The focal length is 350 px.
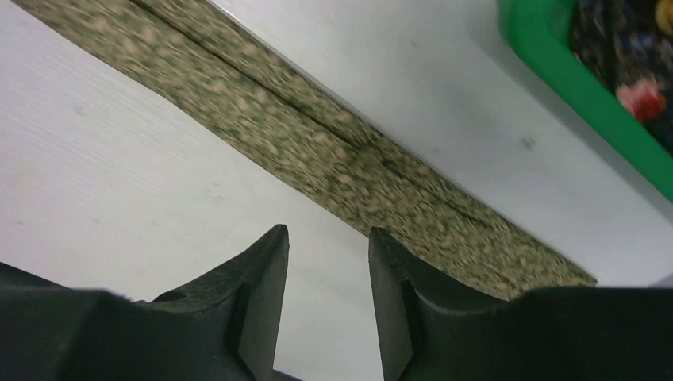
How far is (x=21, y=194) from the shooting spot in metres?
0.236

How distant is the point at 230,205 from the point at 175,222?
46 mm

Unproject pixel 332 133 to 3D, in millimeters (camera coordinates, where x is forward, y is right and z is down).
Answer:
(202, -1, -33)

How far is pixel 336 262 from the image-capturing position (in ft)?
0.867

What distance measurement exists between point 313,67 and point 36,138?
0.586ft

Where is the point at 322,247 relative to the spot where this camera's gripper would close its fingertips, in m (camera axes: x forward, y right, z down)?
(0.106, -0.005, 0.024)

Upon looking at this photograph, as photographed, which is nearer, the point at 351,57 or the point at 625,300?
the point at 625,300

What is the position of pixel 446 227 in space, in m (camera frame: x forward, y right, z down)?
(0.240, 0.078, 0.026)

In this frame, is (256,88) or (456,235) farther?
(456,235)

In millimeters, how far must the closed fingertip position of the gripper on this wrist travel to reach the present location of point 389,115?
83

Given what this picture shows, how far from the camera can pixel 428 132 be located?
0.200 m

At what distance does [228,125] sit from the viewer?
200 mm

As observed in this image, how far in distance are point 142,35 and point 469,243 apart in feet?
0.786

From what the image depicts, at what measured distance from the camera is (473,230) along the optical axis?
241mm

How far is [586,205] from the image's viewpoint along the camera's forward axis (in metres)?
0.226

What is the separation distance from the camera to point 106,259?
27.1cm

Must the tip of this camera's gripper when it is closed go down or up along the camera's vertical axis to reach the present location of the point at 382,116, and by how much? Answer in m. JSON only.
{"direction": "up", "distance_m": 0.060}

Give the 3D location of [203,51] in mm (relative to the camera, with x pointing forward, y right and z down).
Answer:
(177, -67, -71)

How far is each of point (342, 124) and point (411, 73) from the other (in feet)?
0.152

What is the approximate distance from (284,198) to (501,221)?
0.491 ft

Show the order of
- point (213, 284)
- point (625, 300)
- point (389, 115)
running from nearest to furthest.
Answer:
point (625, 300) → point (213, 284) → point (389, 115)

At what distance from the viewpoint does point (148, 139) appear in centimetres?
20.8

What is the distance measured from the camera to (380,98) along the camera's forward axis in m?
0.188

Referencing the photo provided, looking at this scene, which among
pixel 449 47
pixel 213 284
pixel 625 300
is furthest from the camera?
pixel 449 47

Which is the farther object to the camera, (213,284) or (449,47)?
(449,47)

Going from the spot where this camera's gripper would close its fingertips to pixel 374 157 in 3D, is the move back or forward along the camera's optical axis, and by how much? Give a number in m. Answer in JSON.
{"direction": "forward", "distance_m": 0.061}

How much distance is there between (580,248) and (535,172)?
84 mm
